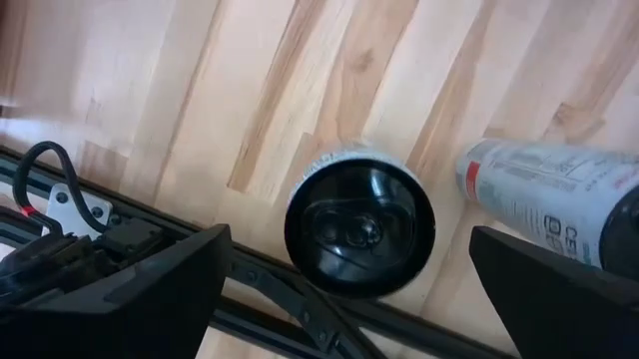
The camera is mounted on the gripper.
Measure the gap from the fingertips to the white can at [551, 187]. A rough figure will do.
approximately 0.10 m
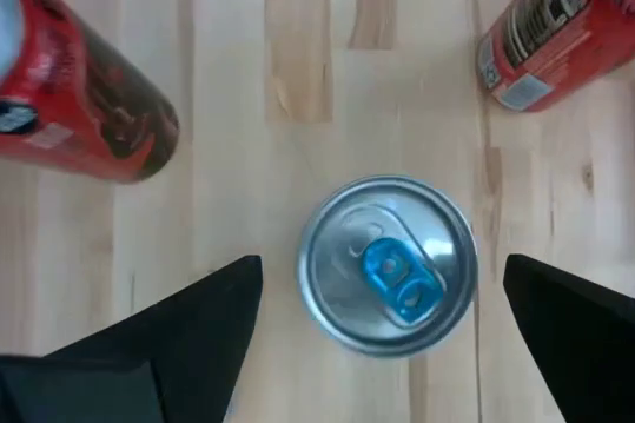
Measure the gap from the fingertips to the red can at [559, 41]. A rough figure will do.
approximately 0.15 m
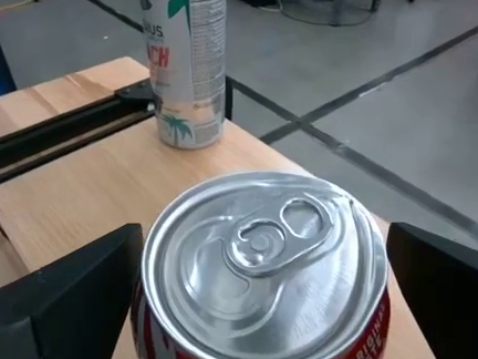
Measure the gap from the fingertips to the red Coke can at [227, 321]. A rough figure will do.
approximately 0.03 m
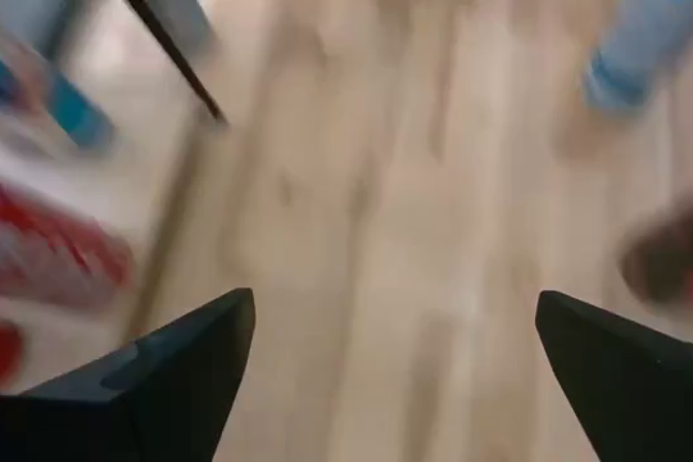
Measure the gap from the fingertips to the red can at [28, 252]. A rough figure will do.
approximately 0.21 m
